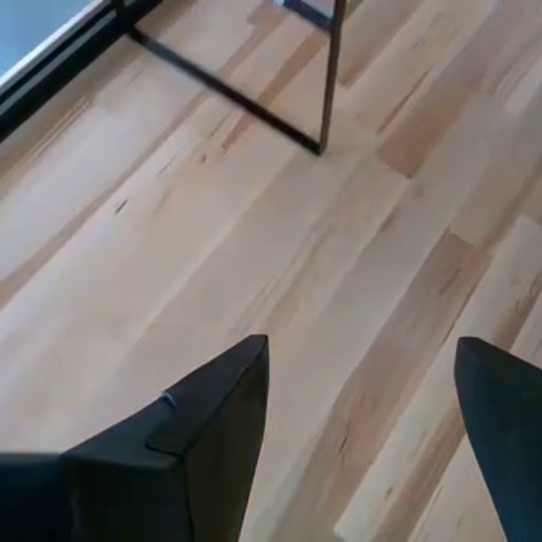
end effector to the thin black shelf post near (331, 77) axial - 24 cm
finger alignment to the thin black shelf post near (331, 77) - Left: 1 cm; up: 7 cm
